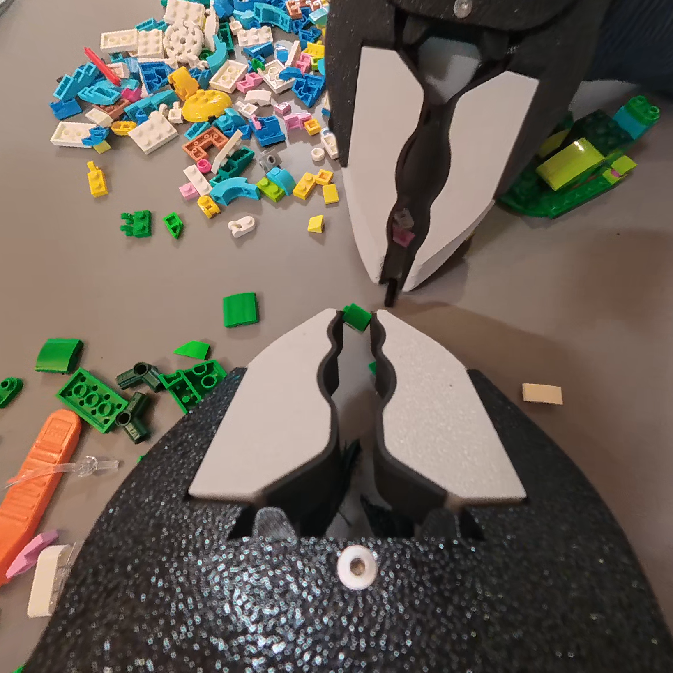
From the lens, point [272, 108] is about 21.9 cm away.
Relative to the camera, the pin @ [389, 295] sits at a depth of 16.8 cm.
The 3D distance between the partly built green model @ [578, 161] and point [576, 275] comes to 5.7 cm.
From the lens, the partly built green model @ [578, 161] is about 16.1 cm away.
